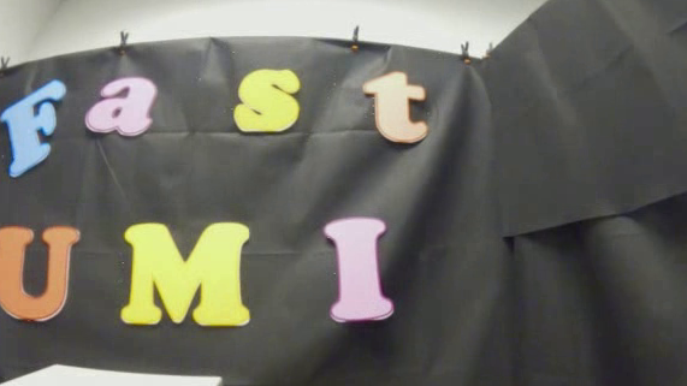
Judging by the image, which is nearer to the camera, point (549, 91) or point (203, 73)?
point (549, 91)

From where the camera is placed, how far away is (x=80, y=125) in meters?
0.99

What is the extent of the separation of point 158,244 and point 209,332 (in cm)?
30.2

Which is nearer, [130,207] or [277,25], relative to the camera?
[130,207]

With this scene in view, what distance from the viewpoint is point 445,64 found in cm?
128.8

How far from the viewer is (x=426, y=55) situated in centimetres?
129.6

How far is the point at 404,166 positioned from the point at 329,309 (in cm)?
50.6

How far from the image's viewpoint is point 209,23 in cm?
131.8

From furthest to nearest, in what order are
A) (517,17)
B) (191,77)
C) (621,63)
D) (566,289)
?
(517,17) → (191,77) → (566,289) → (621,63)

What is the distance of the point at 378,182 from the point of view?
109.0cm

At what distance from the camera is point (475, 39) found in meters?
1.38

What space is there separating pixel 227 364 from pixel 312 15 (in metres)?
1.43

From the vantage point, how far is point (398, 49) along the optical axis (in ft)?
4.26

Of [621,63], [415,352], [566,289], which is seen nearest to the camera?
[621,63]

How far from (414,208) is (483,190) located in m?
0.24

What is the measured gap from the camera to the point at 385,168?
1.11 m

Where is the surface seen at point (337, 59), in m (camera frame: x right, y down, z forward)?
(-0.022, -0.531, 1.270)

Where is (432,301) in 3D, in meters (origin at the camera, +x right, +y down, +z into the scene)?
(0.245, 0.329, 0.985)

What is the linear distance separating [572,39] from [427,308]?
903 millimetres

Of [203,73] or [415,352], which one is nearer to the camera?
[415,352]

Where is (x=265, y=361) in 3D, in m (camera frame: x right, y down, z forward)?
(-0.201, 0.471, 0.859)

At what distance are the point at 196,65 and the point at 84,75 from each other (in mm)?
406

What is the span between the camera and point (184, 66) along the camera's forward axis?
1.16m
